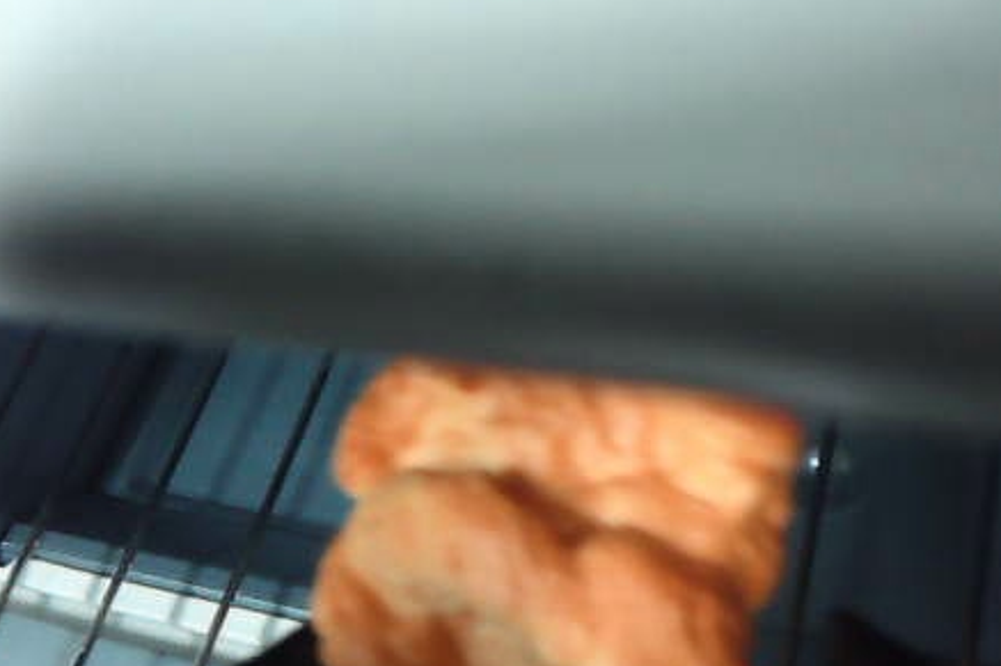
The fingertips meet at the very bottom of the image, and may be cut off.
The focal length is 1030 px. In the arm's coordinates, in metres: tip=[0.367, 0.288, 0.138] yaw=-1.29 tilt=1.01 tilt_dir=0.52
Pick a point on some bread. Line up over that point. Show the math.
Bread: at (548, 644)
Where the gripper would land: (585, 647)
Offset right in the image ≈ 0.004 m
Offset up in the image ≈ -0.007 m
Image right, in the arm's axes = (cos(yaw), sin(yaw)) = (cos(-1.29), sin(-1.29)) = (0.277, -0.961)
Image up, in the arm's axes = (-sin(yaw), cos(yaw)) = (0.961, 0.277)
Move = offset right × image right + offset up × image up = 0.004 × (0.277, -0.961) + (-0.007) × (0.961, 0.277) = (-0.006, -0.006) m
Goal = tip + move = (0.367, 0.288) + (-0.006, -0.006) = (0.361, 0.282) m
Length of the move = √((-0.006)² + (-0.006)²) = 0.008 m
Lined up before moving (within 0.02 m)? 0.008 < 0.02, so yes
